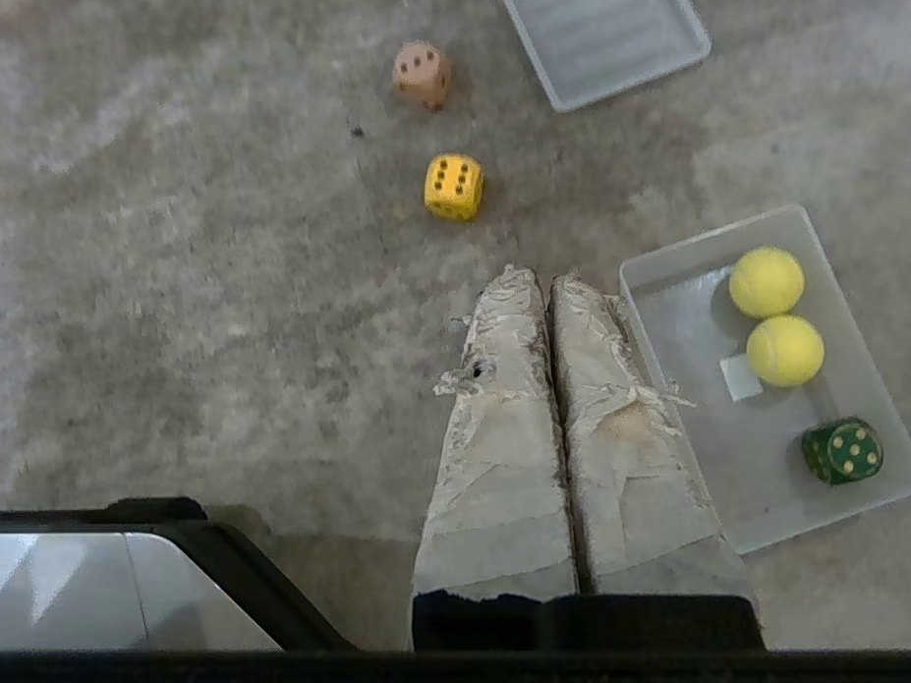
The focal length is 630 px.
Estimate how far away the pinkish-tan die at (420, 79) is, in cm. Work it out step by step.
Actual size: about 5.9 cm
Opposite edges: (409, 101), (436, 48)
Size in pixels = sqrt((436 - 409)^2 + (101 - 48)^2) = 59 px
Depth = focal length * actual size / size in pixels = 630 * 5.9 / 59 = 63.0 cm
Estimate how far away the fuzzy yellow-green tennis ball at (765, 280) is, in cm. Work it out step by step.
Actual size: about 6.4 cm
Opposite edges: (758, 247), (774, 314)
Size in pixels = sqrt((774 - 758)^2 + (314 - 247)^2) = 69 px
Depth = focal length * actual size / size in pixels = 630 * 6.4 / 69 = 58.4 cm
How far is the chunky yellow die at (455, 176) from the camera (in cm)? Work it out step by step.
Actual size: about 6.3 cm
Opposite edges: (447, 217), (460, 154)
Size in pixels = sqrt((460 - 447)^2 + (217 - 154)^2) = 64 px
Depth = focal length * actual size / size in pixels = 630 * 6.3 / 64 = 62.0 cm
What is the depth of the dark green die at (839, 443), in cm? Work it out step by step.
Actual size: about 5.4 cm
Opposite edges: (833, 422), (852, 482)
Size in pixels = sqrt((852 - 833)^2 + (482 - 422)^2) = 63 px
Depth = focal length * actual size / size in pixels = 630 * 5.4 / 63 = 54.0 cm
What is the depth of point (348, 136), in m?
0.697
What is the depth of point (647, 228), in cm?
65.6
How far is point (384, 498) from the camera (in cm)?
62.1
